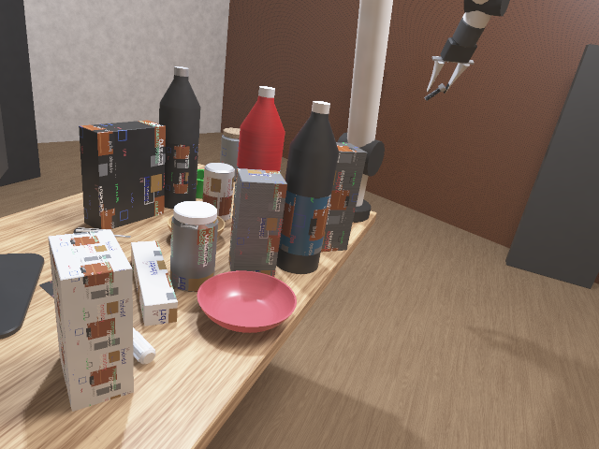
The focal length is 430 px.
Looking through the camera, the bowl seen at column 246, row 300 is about 70.8 centimeters away.
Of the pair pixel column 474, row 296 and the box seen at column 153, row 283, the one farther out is pixel column 474, row 296.
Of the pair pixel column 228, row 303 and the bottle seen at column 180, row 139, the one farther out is the bottle seen at column 180, row 139.
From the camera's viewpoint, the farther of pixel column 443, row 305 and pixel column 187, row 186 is pixel column 443, row 305.
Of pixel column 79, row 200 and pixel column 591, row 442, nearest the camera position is pixel column 79, row 200.
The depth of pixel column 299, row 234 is 78.6 centimeters.
